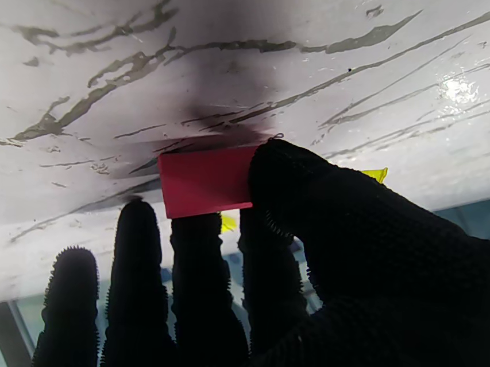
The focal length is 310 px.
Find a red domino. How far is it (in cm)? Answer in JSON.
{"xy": [204, 180], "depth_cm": 10.2}
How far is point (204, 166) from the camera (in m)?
0.102
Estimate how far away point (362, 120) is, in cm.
11.3
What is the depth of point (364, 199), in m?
0.069
